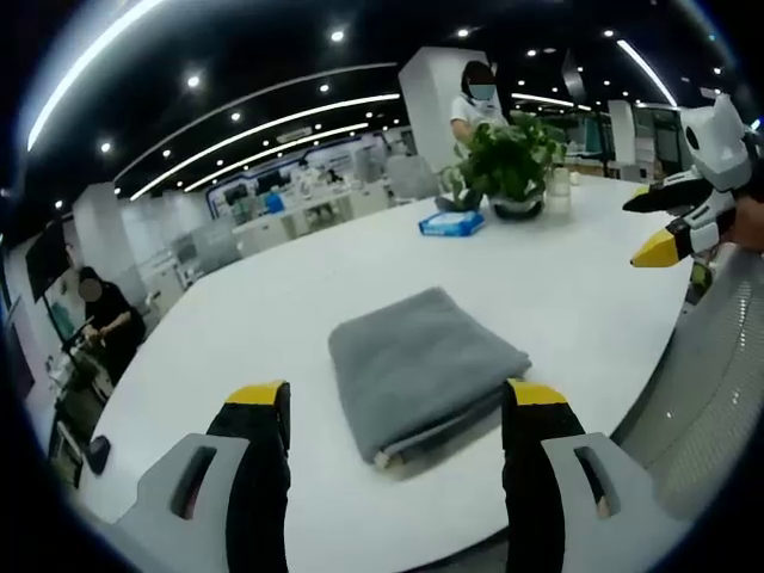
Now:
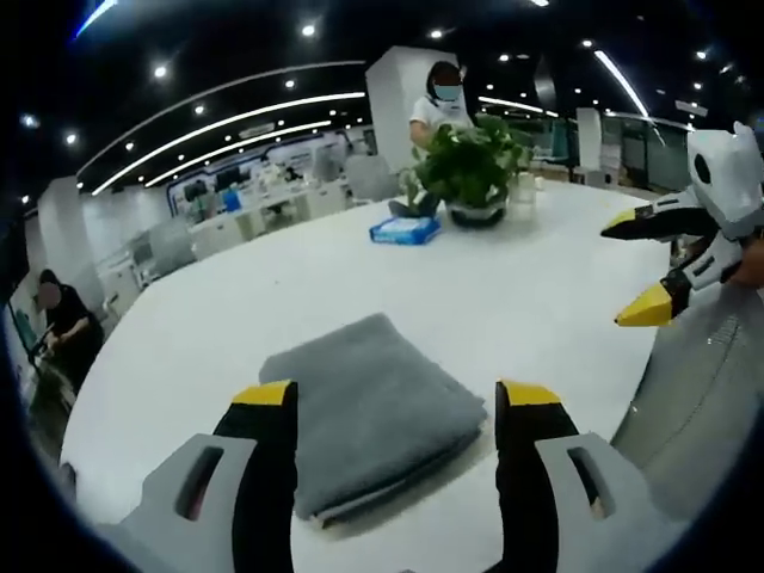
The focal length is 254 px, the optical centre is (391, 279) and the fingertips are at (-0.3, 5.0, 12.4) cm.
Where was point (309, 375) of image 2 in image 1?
[372, 340]
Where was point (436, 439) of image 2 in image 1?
[487, 385]
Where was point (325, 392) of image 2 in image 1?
[387, 353]
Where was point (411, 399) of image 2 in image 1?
[464, 354]
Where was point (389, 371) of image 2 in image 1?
[445, 333]
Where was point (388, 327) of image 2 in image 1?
[444, 298]
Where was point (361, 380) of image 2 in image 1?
[420, 341]
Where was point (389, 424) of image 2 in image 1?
[446, 374]
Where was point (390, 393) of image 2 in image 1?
[446, 350]
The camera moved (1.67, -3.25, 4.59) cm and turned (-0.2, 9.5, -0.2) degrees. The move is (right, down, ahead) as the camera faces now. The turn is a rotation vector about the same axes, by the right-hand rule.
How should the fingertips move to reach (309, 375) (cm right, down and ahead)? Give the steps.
Same point in image 1: (372, 340)
Lens distortion: too large to triangulate
Depth: about 25.8 cm
Right of the camera: about -9.1 cm
Down from the camera: about 10.6 cm
From the fingertips = (right, down, depth) - fingertips = (-9.1, 10.6, 25.8) - (-0.3, 5.0, 12.4) = (-8.8, 5.6, 13.4) cm
Between the fingers? no
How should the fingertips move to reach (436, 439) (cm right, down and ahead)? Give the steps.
Same point in image 1: (487, 385)
Lens distortion: too large to triangulate
Depth: about 17.3 cm
Right of the camera: about 3.6 cm
Down from the camera: about 12.9 cm
From the fingertips = (right, down, depth) - fingertips = (3.6, 12.9, 17.3) - (-0.3, 5.0, 12.4) = (3.9, 7.9, 4.9) cm
Between the fingers? no
